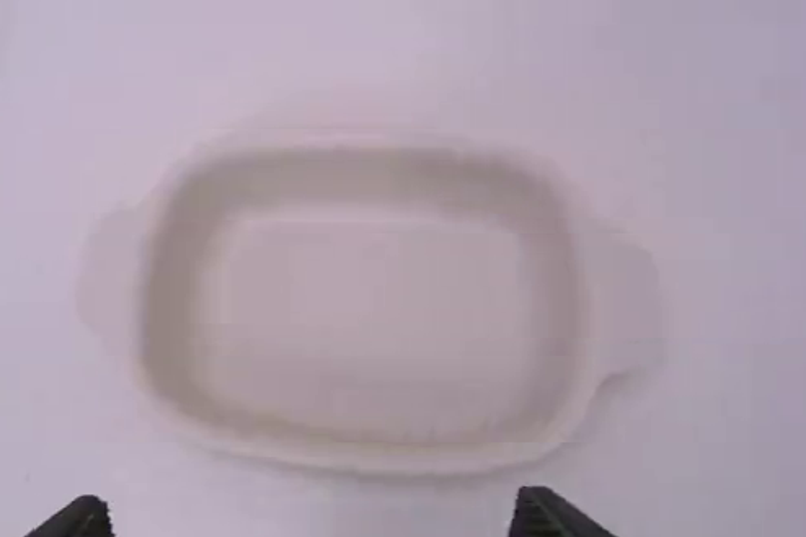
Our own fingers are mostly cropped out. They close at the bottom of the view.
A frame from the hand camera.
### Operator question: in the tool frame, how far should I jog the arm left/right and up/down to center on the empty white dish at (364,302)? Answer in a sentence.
You'd move 25 mm right and 64 mm down.

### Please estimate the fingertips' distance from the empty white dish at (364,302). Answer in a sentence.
It's 213 mm.

